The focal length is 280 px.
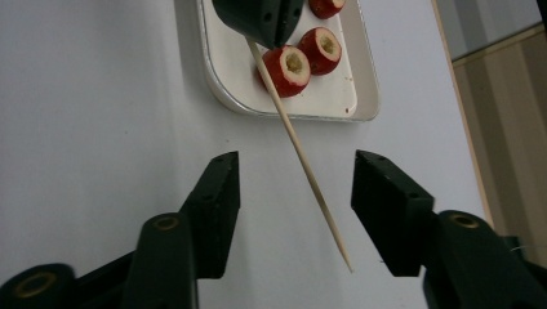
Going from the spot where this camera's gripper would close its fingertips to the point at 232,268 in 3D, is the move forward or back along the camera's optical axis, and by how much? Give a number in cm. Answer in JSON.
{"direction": "forward", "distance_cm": 2.6}

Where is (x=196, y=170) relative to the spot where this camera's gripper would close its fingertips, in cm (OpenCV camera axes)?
(-4.6, 0.2, 2.5)

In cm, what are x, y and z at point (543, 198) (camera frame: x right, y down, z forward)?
(104.6, 17.4, 107.7)

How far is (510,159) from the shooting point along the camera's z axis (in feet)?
3.770

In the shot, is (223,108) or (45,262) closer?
(45,262)

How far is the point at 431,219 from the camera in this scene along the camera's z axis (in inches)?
2.63

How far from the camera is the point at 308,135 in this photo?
7.56 inches

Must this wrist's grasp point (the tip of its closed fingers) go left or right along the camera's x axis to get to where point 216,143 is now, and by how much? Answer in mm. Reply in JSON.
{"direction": "left", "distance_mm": 39}

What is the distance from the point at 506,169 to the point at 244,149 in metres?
1.409

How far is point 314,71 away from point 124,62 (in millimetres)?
118

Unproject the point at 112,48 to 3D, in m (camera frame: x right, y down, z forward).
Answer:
(-0.072, -0.048, 0.125)

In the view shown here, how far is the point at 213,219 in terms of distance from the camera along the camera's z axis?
0.065 meters

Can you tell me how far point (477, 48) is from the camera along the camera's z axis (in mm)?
1292

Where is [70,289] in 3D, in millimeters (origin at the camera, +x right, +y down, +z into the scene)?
(-36, 24, 49)

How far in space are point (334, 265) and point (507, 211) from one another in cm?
136.7

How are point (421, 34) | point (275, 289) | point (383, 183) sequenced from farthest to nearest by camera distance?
point (421, 34)
point (275, 289)
point (383, 183)

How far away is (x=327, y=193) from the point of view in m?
0.191

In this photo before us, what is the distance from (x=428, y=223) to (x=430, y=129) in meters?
0.290

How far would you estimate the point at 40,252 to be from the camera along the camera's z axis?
0.315 ft

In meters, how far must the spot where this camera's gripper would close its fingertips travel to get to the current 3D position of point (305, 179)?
0.070

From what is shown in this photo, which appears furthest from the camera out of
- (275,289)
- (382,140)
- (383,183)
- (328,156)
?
(382,140)

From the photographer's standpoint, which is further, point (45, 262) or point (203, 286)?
point (203, 286)

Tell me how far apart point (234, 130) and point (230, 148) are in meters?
0.011

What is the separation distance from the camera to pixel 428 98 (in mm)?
334

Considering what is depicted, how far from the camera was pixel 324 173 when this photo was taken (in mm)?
194

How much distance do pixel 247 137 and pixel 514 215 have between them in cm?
143.5
